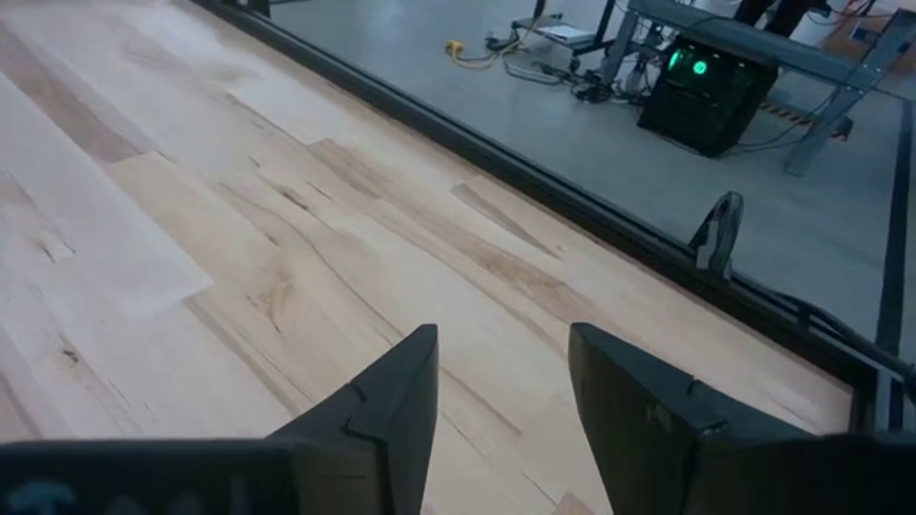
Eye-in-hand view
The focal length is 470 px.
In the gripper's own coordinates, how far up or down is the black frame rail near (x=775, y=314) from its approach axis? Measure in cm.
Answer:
The gripper should go 8.5 cm down.
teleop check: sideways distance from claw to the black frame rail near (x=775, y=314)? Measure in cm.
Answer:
Just about 19.8 cm to the right.
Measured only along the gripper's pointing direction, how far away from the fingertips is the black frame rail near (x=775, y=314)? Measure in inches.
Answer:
Looks like 7.0 in.
